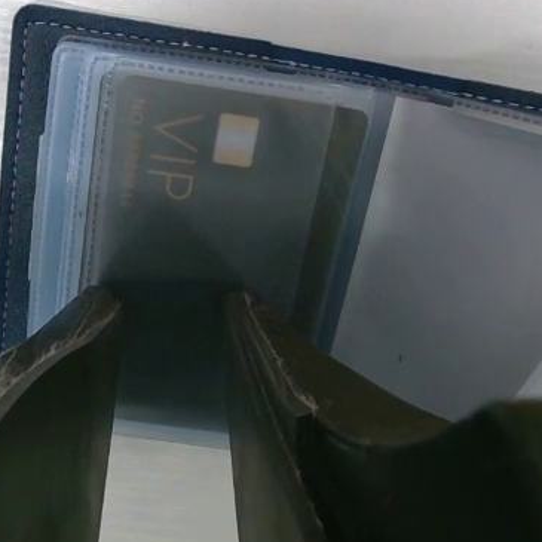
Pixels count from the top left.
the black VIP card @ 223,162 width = 58 mm.
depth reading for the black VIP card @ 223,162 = 144 mm.
